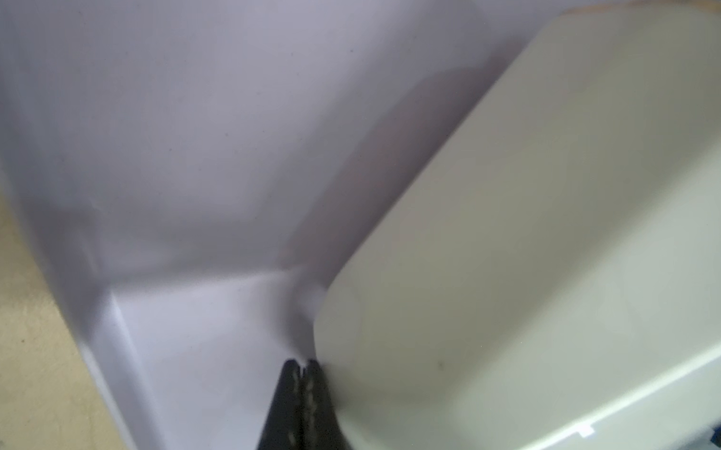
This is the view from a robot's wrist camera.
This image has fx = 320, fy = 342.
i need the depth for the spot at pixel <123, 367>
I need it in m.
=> 0.111
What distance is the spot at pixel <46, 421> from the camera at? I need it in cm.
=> 11.1
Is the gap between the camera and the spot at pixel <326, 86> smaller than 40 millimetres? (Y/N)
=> N
